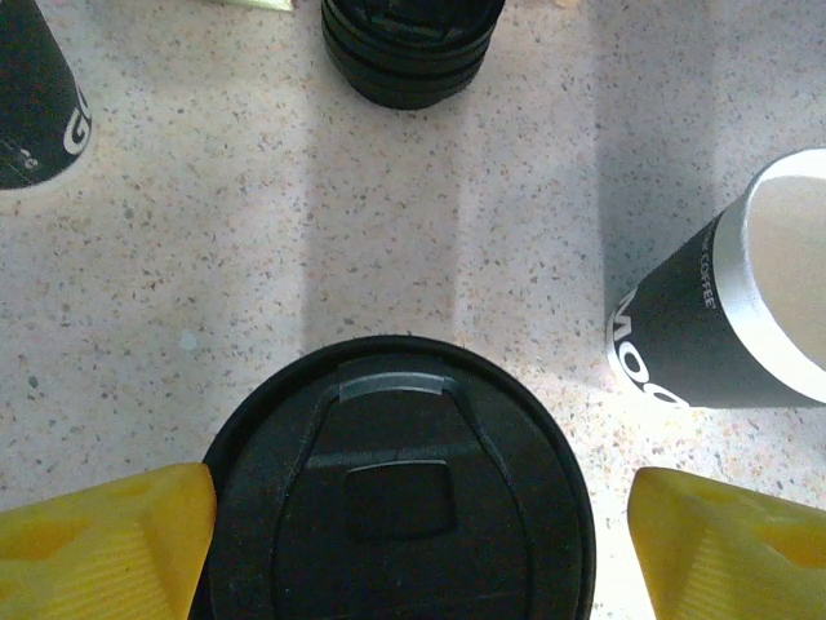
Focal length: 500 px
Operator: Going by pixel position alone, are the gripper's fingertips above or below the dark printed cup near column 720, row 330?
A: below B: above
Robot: A
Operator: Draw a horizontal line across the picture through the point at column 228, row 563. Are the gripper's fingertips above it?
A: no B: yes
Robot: B
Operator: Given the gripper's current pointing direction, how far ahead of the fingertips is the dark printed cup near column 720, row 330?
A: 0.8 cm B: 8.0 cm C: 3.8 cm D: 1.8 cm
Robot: B
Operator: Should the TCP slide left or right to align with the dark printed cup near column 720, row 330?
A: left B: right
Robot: B
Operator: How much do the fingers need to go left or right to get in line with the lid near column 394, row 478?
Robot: 0.5 cm to the left
